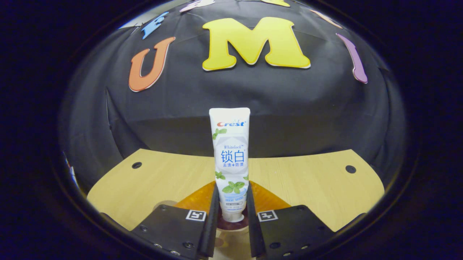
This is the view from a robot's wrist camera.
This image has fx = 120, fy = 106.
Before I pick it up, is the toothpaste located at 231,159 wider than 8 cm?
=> No
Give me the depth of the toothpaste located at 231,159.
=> 11.4 cm
